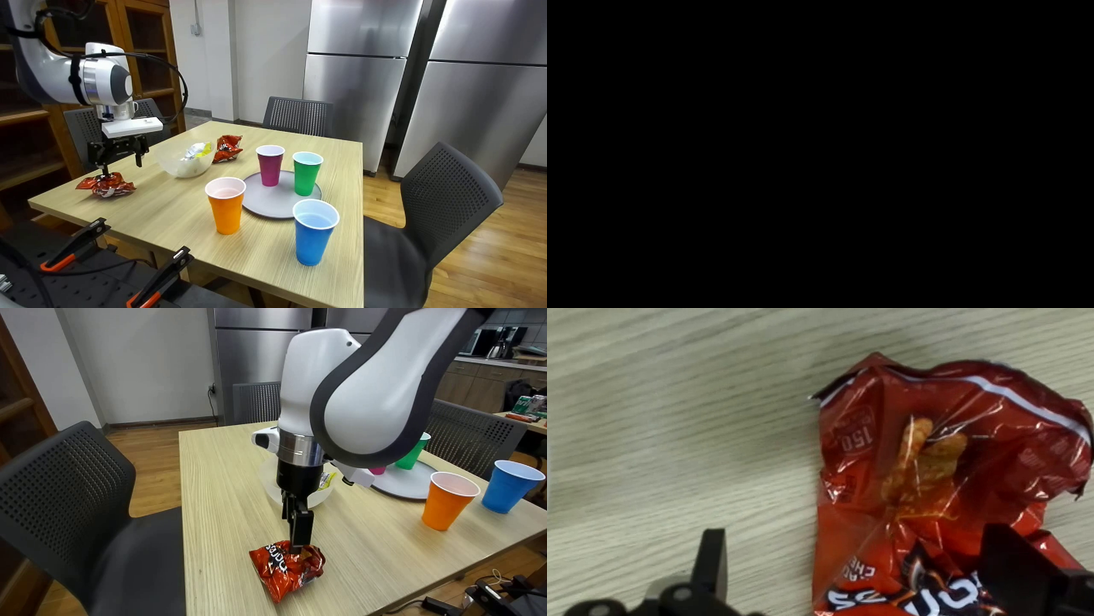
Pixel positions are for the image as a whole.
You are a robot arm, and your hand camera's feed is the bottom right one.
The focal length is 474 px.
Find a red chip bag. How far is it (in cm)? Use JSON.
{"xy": [922, 484], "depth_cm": 18.1}
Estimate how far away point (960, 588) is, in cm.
18.6
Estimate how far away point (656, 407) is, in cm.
19.9
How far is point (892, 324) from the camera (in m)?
0.194
